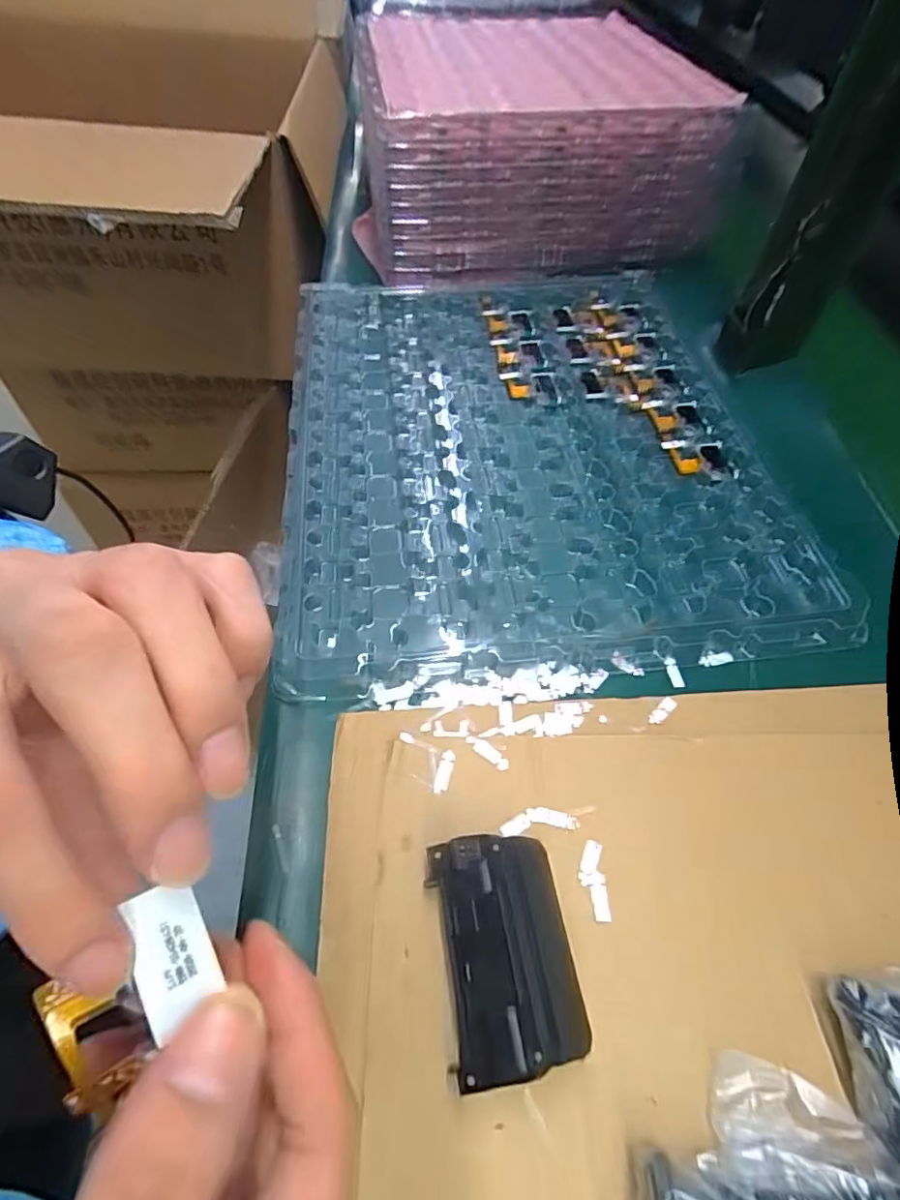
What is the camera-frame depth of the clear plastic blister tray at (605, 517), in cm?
37.7
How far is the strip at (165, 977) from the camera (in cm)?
13.0
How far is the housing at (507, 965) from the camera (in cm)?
20.0
